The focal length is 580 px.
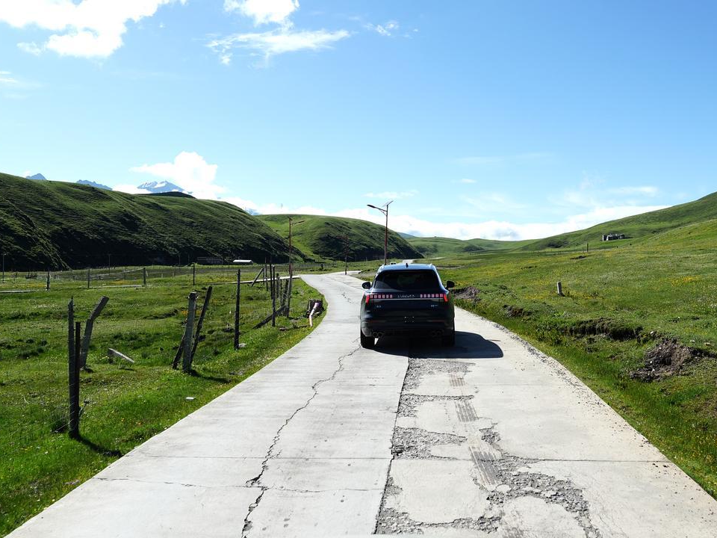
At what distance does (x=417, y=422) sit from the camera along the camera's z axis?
7943 millimetres

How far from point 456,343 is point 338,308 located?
13.9 m

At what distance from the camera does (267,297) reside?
44.3 metres

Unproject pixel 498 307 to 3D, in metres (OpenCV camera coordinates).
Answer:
(6.05, 1.66, 24.54)

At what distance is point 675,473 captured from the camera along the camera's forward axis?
5.73 metres

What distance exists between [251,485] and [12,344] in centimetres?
2005

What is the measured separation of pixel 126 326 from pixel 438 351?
17.8 meters

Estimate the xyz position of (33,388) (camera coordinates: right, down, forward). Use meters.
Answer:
(-7.19, 2.66, 13.33)

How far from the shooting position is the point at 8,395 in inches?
490

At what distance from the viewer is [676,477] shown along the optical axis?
18.4 ft

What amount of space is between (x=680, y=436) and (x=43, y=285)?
65.5 metres

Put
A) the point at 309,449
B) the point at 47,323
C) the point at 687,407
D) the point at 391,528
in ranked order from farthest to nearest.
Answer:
the point at 47,323
the point at 687,407
the point at 309,449
the point at 391,528

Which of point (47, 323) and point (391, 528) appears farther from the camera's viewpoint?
point (47, 323)

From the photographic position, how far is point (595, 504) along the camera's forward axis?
16.5ft

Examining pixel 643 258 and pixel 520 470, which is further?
pixel 643 258

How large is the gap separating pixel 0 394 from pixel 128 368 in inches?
139

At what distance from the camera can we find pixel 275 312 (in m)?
23.1

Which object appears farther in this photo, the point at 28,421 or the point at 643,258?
the point at 643,258

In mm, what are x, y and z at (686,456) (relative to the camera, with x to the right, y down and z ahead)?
(3746, 2146, 6357)

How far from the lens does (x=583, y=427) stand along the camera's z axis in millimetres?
7416

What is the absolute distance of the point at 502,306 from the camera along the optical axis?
24.3 m

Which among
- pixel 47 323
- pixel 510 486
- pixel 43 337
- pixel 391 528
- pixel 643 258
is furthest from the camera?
pixel 643 258

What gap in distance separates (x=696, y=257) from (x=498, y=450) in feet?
128
